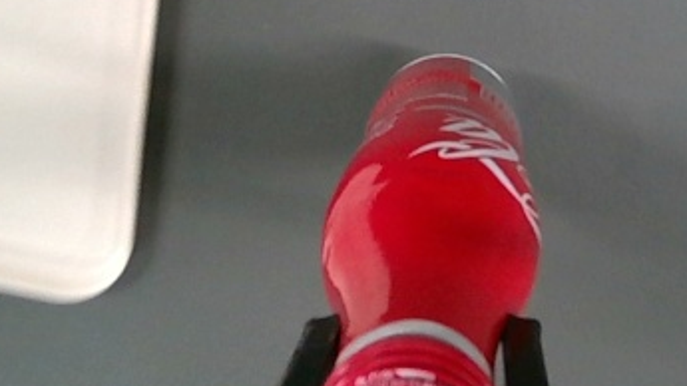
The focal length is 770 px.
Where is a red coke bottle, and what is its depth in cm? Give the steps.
Pixel: (433, 231)
Edge pixels: (329, 299), (520, 311)
Size in pixels = √((520 - 329)² + (311 - 299)²) = 191 px
Real size ≈ 3.9 cm
Distance = focal length × real size / size in pixels = 770 × 3.9 / 191 = 15.7 cm
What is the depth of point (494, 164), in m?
0.187
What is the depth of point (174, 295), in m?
0.377
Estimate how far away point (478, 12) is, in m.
0.336
